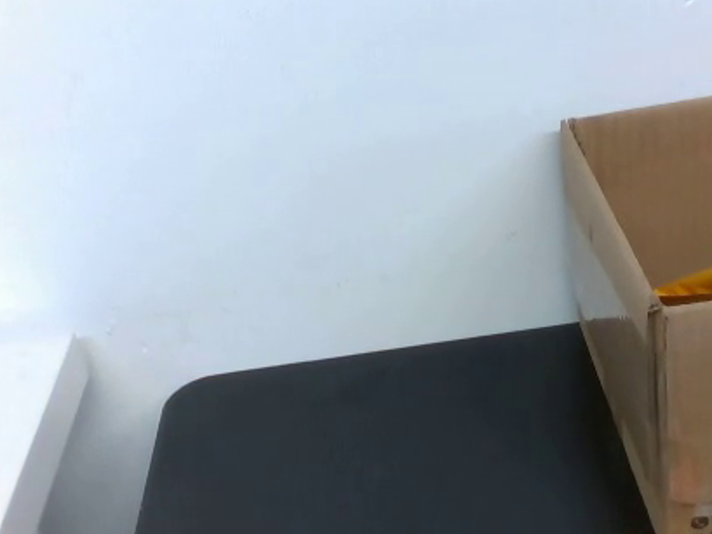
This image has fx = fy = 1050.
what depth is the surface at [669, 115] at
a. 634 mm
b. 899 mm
a.
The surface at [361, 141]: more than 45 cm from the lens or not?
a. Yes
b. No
a.
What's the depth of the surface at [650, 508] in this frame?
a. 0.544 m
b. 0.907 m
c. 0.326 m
a.
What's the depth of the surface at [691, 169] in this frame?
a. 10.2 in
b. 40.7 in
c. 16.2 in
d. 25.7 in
d.
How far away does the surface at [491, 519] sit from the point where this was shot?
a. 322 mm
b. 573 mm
b.
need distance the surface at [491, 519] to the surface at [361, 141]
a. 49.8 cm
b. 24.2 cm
b.
